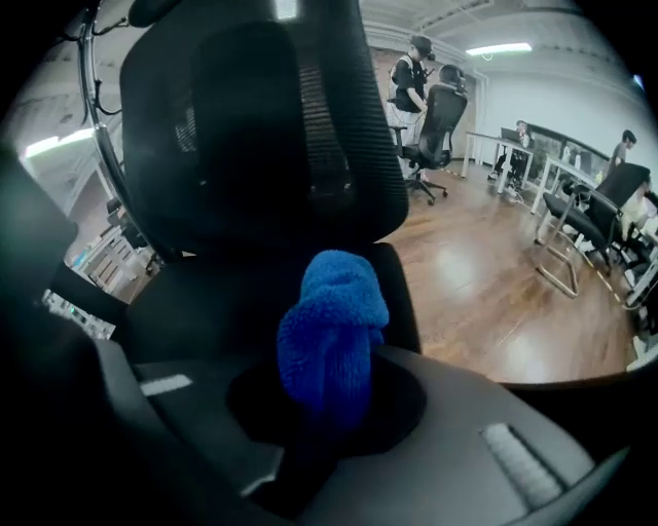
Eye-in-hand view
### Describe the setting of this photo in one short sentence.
It is an office-like room with a wooden floor, white desks and black chairs.

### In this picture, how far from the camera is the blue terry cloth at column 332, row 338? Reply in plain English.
The distance from the camera to the blue terry cloth at column 332, row 338 comes out to 2.7 inches.

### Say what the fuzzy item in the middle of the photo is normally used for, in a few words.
Wiping and cleaning surfaces

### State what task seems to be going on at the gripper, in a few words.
Handling a blue cloth by a chair

